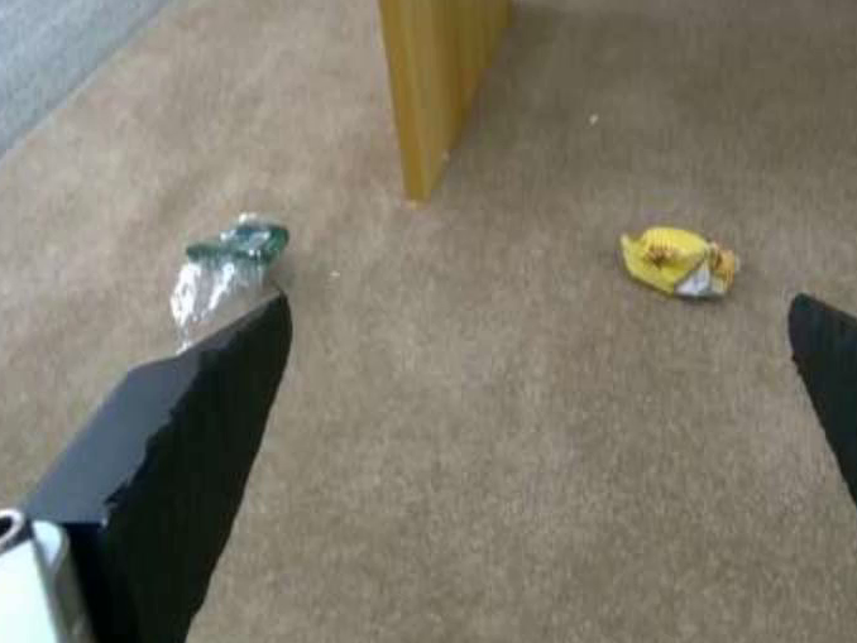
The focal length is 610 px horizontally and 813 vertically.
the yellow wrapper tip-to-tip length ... 10.0 centimeters.
